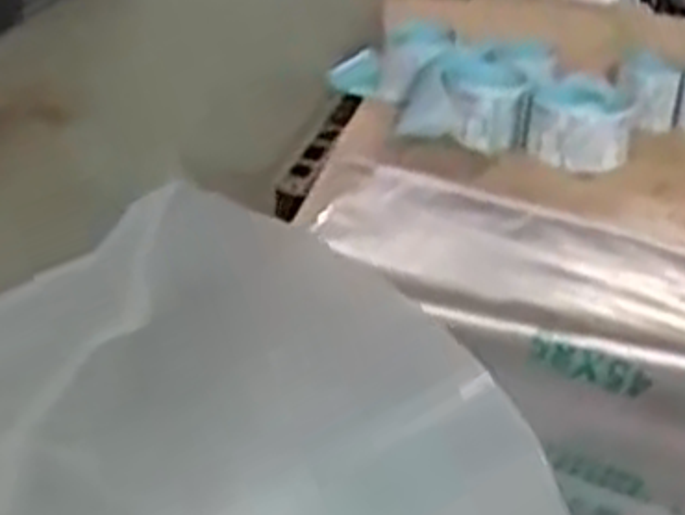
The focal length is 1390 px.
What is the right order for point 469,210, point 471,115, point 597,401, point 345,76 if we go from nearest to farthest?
point 597,401 < point 469,210 < point 471,115 < point 345,76

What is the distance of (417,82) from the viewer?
4.214 feet

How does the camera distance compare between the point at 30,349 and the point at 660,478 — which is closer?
the point at 30,349

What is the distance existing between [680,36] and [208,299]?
3.428ft

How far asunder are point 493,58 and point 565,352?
0.424 m

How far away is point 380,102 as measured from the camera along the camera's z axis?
4.256 feet

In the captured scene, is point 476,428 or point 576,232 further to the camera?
point 576,232

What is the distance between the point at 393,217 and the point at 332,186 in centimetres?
9.5

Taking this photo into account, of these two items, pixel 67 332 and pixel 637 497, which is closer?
pixel 67 332

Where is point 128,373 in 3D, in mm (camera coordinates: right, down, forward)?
(-92, 50, 595)

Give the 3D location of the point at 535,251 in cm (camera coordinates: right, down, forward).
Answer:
(14.7, -0.5, 105.9)

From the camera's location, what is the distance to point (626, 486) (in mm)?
997

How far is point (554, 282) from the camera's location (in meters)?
1.047

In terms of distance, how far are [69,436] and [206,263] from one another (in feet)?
0.346

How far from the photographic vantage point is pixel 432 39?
4.285 feet

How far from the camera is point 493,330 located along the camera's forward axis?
943mm

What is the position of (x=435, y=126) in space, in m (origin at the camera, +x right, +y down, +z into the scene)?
(0.082, -0.115, 1.228)

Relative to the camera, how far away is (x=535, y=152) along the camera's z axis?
1.195m

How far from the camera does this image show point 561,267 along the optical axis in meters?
1.055

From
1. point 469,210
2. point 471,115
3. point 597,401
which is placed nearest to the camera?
point 597,401

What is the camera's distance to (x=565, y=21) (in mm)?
1398

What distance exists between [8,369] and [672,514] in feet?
2.050

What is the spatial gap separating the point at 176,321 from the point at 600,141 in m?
0.703
